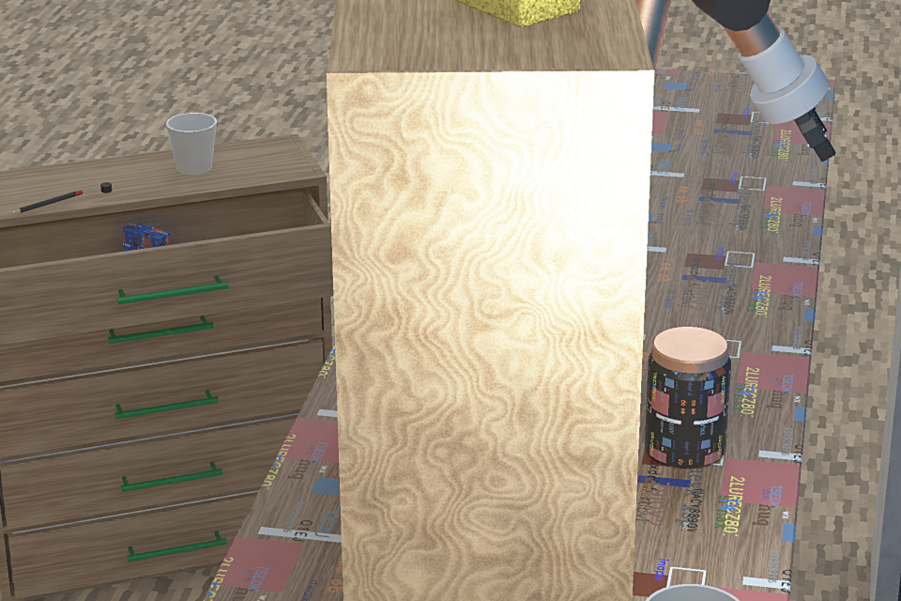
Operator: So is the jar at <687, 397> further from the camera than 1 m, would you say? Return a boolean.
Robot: True
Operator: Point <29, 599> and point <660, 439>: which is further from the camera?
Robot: Point <29, 599>
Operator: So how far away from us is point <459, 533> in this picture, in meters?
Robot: Approx. 1.83 m
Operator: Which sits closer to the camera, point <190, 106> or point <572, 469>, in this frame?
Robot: Point <572, 469>
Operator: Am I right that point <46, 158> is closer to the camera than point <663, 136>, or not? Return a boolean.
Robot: False
